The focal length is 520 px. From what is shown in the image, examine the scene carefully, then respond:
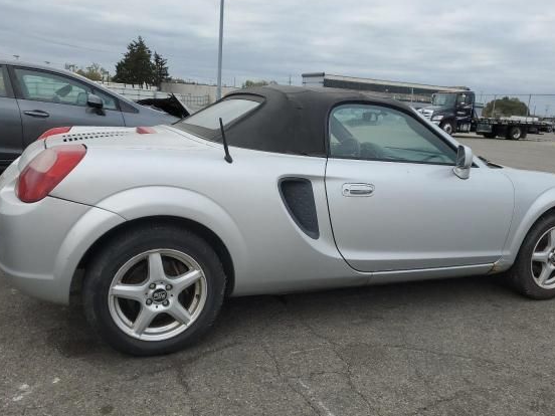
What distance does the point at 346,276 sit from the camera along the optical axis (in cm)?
302

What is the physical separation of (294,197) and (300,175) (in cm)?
12

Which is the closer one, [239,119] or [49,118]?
[239,119]

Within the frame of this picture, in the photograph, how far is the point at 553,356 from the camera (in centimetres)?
291

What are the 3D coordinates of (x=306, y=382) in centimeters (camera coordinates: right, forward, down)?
(14, 251, 84)

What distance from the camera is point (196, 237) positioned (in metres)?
2.61

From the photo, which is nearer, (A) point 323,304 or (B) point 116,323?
(B) point 116,323

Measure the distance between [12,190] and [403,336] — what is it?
2258 millimetres

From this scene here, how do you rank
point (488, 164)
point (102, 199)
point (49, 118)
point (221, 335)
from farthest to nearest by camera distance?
point (49, 118) → point (488, 164) → point (221, 335) → point (102, 199)

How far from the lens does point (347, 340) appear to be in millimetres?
2966

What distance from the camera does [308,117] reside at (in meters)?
3.02

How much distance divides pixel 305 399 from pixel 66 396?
1048 mm

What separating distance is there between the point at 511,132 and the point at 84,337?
32.0 m

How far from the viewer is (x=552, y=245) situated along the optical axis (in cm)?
370

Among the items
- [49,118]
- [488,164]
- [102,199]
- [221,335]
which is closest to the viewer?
[102,199]

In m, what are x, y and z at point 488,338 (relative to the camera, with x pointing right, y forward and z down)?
(1.27, 3.09, 0.78)

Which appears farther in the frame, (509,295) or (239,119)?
(509,295)

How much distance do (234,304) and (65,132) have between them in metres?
1.50

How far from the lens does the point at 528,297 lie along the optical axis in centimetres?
374

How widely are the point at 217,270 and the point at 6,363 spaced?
1.09m

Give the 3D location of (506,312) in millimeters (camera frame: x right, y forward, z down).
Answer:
(1563, 3509, 711)

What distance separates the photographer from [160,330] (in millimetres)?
2656

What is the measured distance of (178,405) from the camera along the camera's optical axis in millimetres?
2273
